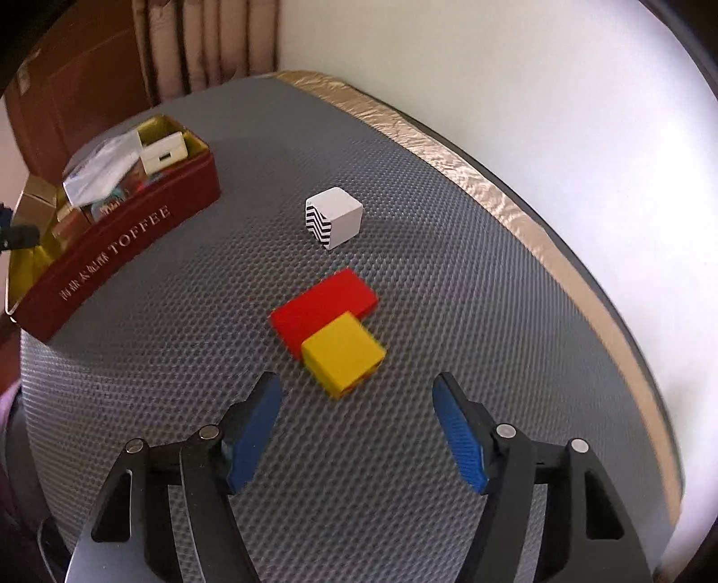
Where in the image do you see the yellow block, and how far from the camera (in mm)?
[343,352], 139 mm

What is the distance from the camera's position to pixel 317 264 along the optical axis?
201 millimetres

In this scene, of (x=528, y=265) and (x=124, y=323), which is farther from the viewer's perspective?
(x=528, y=265)

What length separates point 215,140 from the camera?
0.28 meters

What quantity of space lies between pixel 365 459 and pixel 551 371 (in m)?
0.16

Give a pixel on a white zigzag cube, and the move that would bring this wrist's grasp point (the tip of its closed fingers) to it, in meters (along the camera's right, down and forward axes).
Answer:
(334, 218), offset (-0.017, -0.097, 0.060)

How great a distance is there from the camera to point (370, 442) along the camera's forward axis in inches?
5.83

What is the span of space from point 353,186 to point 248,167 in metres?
0.12

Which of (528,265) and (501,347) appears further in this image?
(528,265)

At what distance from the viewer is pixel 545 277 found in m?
0.23

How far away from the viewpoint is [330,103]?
1.215ft

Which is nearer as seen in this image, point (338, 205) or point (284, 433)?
point (284, 433)

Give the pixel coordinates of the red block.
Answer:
(323, 305)

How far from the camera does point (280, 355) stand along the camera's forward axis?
166mm

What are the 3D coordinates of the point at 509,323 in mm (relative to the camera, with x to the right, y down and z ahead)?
(122, 15, 198)

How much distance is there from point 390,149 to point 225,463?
13.46 inches

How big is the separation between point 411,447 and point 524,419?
0.09 meters

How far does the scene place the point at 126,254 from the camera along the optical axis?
0.17m

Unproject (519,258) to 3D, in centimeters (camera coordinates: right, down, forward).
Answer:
(15.9, -4.4, 23.5)

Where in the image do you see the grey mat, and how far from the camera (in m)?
[404, 449], 0.148 m

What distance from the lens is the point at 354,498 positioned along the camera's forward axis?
13.1 centimetres
